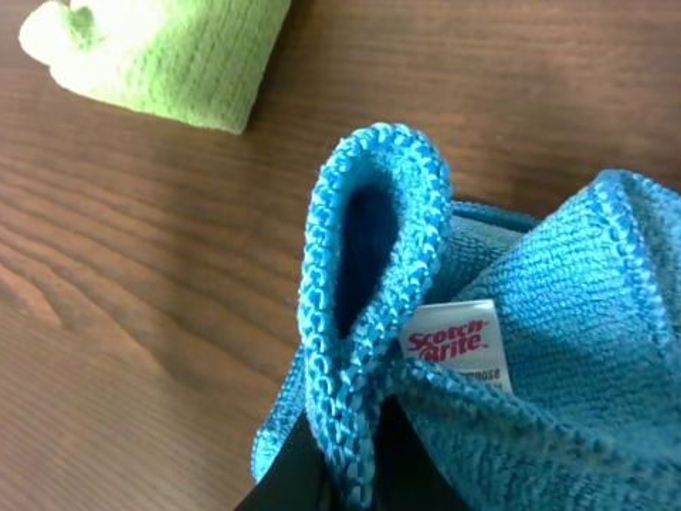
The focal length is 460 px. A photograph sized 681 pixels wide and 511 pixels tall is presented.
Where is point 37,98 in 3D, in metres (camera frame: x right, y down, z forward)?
(-0.192, -0.100, 0.291)

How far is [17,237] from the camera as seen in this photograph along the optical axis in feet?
0.854

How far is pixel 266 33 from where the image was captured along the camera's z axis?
0.211 metres

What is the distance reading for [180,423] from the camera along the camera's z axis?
19.0 centimetres

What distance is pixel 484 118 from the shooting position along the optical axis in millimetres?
175

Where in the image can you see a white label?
(453,341)

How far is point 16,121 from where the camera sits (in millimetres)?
293

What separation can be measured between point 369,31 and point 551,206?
0.114 metres

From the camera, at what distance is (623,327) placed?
0.120 metres

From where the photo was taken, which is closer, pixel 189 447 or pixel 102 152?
pixel 189 447

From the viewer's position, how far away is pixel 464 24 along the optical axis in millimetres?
189

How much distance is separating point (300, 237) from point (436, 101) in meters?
0.078

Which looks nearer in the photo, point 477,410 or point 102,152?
point 477,410

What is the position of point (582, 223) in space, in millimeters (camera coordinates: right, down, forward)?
(68, -9, 127)

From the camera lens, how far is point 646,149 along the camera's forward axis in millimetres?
151

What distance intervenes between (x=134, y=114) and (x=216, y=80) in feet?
0.242

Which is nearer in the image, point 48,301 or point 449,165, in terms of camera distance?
point 449,165
